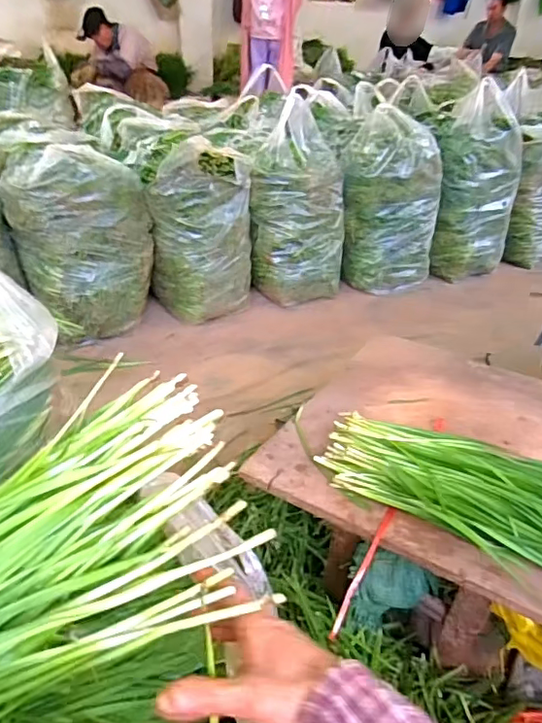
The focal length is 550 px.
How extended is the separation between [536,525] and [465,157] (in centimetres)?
153.0

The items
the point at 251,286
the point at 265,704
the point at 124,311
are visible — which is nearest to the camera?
the point at 265,704

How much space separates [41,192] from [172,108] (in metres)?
1.123

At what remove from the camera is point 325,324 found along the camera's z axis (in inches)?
65.85

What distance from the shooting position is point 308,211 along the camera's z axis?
1640 mm

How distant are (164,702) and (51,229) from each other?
1.287 meters

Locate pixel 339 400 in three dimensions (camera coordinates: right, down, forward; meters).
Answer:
(0.096, 0.055, 0.768)

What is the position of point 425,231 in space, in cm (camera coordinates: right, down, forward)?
(50.7, -42.4, 178.6)

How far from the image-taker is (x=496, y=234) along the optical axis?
6.210 feet

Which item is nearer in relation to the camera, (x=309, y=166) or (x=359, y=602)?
(x=359, y=602)

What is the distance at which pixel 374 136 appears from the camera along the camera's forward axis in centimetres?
163.4

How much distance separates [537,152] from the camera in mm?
1893

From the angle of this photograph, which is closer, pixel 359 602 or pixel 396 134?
pixel 359 602

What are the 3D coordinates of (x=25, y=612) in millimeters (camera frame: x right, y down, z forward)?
(-140, 143, 312)

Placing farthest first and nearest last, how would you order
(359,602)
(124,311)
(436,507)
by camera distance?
(124,311) > (359,602) > (436,507)

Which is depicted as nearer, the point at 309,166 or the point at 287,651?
the point at 287,651

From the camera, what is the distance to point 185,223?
1497 mm

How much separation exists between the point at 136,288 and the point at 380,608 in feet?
3.684

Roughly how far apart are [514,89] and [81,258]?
2.010m

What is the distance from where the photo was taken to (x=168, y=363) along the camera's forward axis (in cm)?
151.4

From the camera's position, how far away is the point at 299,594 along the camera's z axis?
0.712m

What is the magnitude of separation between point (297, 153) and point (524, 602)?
1370 millimetres

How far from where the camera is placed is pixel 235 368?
1514 mm
